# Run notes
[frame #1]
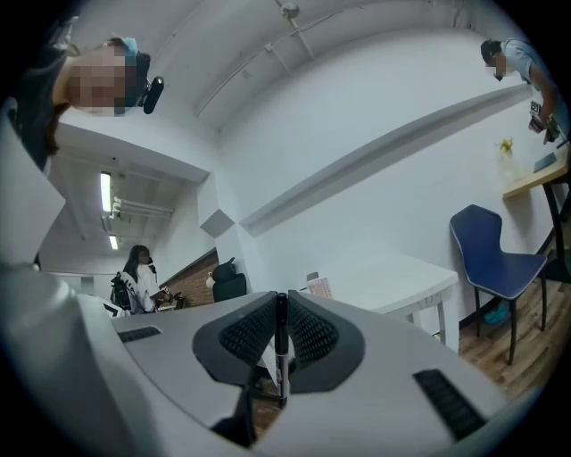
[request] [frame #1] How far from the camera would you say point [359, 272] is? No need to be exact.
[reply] 860 millimeters.
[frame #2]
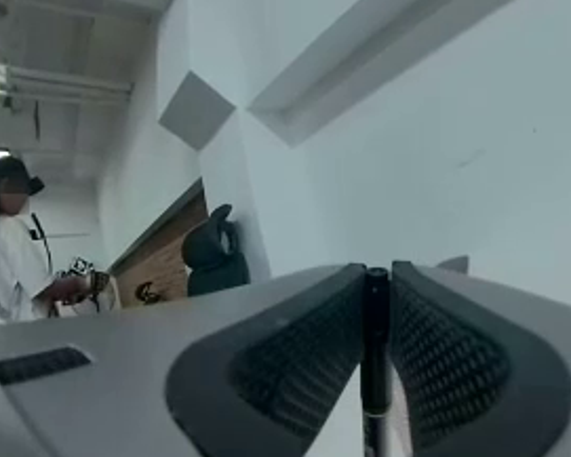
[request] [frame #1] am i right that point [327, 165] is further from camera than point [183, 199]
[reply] Nope.
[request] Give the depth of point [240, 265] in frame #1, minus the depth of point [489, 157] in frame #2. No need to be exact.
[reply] 578 millimeters.
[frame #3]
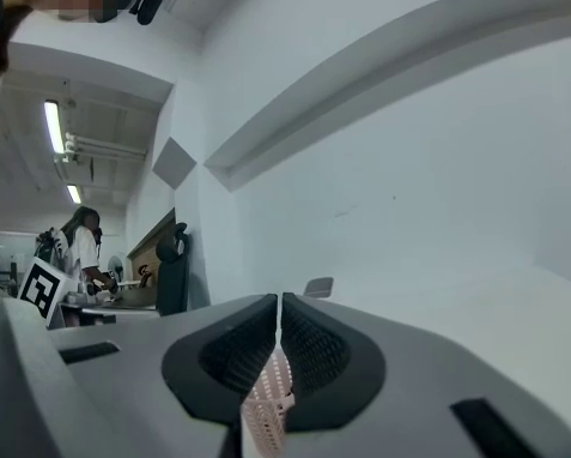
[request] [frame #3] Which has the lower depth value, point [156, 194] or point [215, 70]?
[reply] Point [215, 70].
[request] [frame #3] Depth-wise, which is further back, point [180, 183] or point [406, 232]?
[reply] Point [180, 183].
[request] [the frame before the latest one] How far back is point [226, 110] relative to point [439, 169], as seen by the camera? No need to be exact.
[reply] 425 millimeters.
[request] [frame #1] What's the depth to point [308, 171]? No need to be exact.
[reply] 972 millimeters.
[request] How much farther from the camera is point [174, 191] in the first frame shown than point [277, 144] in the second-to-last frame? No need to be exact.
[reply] 1501 millimeters.
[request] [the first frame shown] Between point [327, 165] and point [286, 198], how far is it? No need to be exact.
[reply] 445 millimeters.
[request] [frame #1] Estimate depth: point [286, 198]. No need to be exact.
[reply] 1173 millimeters.
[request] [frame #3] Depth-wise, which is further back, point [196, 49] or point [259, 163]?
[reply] Point [196, 49].
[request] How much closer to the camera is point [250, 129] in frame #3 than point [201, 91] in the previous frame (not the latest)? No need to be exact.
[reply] 382 millimeters.
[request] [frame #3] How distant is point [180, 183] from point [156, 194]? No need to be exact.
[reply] 1060 millimeters.
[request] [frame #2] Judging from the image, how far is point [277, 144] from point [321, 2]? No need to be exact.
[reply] 535 millimeters.
